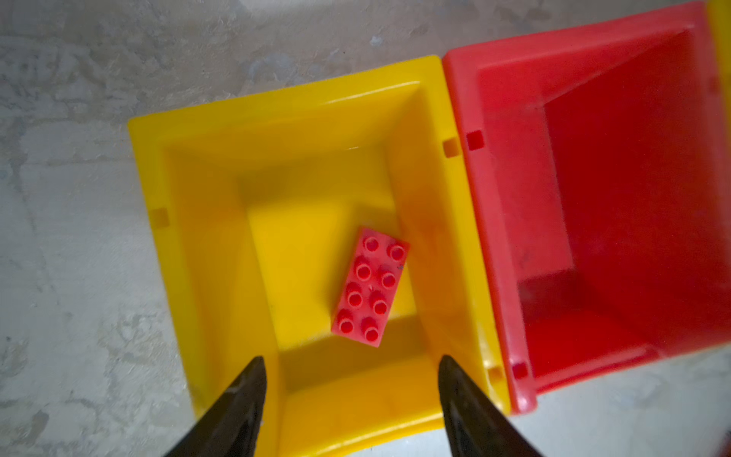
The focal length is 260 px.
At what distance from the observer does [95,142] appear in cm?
16.2

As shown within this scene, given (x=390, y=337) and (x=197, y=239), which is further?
(x=390, y=337)

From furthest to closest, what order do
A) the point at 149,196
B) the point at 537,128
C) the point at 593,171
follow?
1. the point at 537,128
2. the point at 593,171
3. the point at 149,196

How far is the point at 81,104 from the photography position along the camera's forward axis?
161mm

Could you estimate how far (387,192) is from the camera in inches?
6.93

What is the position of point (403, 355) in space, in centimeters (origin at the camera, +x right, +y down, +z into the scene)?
(3.4, 8.6, 17.4)

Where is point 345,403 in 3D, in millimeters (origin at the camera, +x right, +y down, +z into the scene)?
(-4, 100, 150)

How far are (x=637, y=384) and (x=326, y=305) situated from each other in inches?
9.75

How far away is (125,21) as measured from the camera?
159 mm

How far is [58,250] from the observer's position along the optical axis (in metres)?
0.162

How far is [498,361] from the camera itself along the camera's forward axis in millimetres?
105

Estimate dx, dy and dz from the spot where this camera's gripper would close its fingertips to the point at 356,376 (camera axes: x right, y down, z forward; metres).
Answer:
(0.002, 0.046, 0.074)

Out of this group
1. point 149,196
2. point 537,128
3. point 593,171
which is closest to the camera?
point 149,196

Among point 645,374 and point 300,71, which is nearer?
point 300,71

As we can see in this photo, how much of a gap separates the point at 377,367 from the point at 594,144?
0.618 ft

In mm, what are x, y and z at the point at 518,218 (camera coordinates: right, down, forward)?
(117, -2, 180)

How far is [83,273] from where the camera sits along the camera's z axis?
16.4 centimetres

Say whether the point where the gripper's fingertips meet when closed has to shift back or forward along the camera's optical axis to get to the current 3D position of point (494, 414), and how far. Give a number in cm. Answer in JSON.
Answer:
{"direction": "back", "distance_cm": 2.9}

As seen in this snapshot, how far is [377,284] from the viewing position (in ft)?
0.518

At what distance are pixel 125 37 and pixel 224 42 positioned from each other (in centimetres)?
6.1

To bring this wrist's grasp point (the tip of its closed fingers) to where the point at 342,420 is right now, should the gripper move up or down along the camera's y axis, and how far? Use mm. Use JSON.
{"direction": "down", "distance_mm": 52}

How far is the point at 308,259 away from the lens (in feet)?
0.565

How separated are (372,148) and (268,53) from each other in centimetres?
8.8

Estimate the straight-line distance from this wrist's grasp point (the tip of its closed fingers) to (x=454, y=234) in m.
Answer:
0.062

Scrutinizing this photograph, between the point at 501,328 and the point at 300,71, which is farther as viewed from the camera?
the point at 300,71

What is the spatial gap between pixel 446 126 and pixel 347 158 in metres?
0.083

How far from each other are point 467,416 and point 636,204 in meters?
0.151
